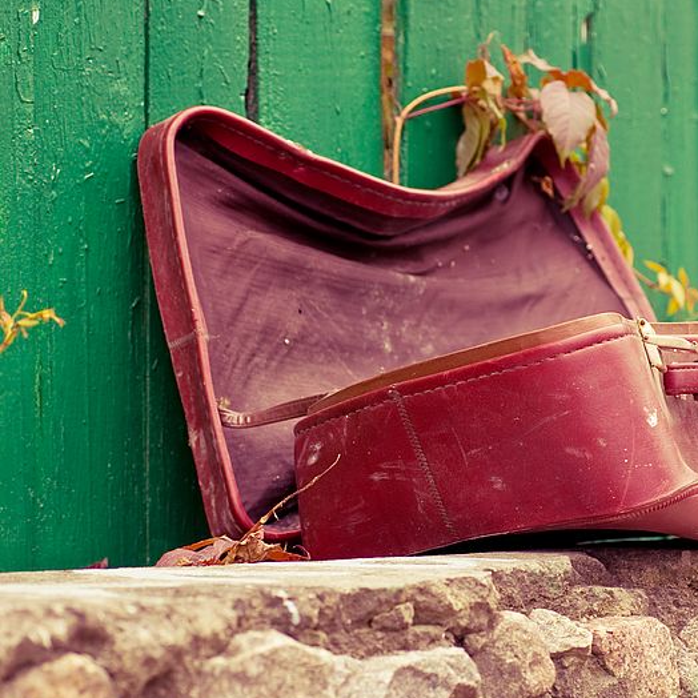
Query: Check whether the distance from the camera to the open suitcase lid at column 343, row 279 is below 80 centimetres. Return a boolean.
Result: False
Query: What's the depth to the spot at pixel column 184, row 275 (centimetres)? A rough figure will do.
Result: Approximately 157 centimetres.
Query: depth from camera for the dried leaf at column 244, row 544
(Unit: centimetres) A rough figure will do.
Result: Approximately 151 centimetres.
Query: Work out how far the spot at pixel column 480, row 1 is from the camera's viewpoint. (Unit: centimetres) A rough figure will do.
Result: Approximately 192 centimetres.
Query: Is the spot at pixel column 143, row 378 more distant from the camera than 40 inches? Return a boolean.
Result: True
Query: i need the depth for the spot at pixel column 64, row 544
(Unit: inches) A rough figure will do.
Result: Approximately 62 inches.
